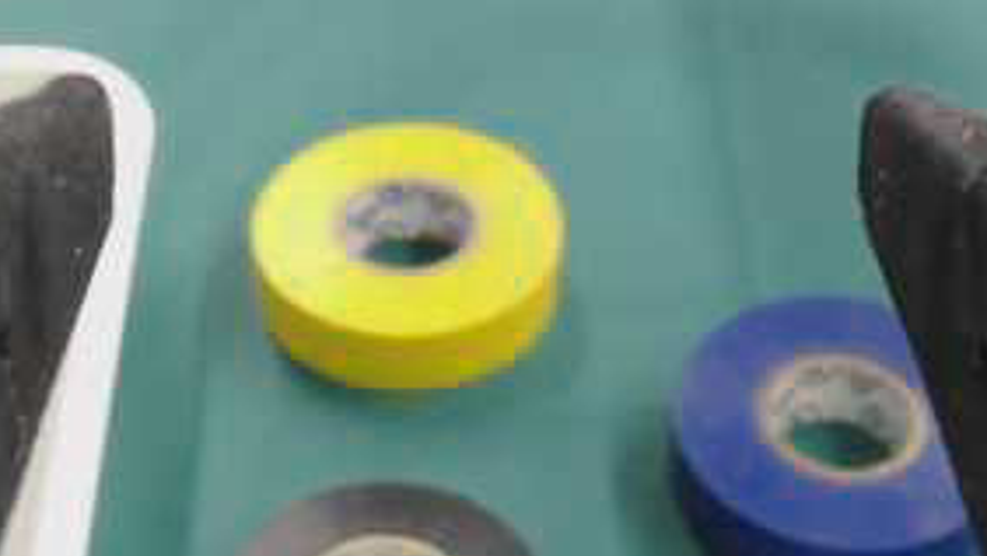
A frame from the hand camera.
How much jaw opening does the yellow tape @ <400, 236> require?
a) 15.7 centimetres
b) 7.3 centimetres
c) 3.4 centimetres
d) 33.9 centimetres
b)
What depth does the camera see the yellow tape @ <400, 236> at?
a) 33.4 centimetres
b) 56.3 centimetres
b)
